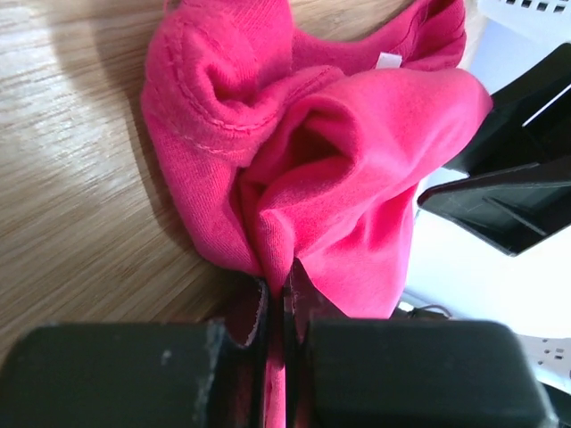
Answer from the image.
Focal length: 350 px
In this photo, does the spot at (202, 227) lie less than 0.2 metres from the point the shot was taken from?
yep
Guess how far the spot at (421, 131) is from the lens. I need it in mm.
~121 millimetres
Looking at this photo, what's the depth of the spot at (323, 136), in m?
~0.100 metres
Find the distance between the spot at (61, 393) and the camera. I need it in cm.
~3.0 centimetres
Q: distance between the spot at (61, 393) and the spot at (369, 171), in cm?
~9.3 centimetres
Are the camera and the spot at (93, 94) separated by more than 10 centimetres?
nope
